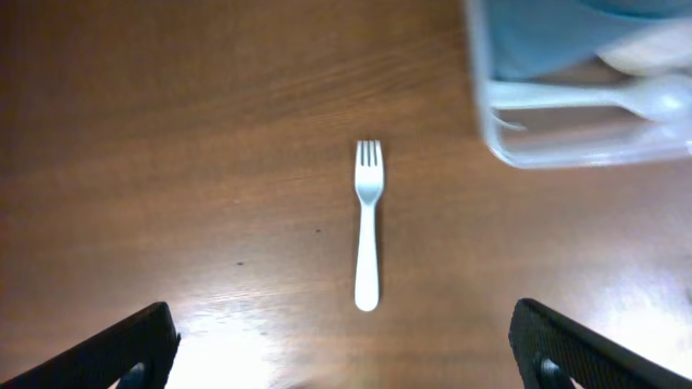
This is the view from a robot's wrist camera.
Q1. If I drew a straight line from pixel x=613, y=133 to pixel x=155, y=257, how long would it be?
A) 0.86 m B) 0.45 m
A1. B) 0.45 m

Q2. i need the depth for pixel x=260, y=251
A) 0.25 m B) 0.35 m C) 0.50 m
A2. B) 0.35 m

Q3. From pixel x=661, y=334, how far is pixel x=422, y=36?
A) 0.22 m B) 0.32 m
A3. B) 0.32 m

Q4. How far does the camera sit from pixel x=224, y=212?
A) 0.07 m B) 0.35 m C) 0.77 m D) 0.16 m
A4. B) 0.35 m

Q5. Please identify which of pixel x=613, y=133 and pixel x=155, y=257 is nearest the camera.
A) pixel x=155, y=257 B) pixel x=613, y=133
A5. B) pixel x=613, y=133

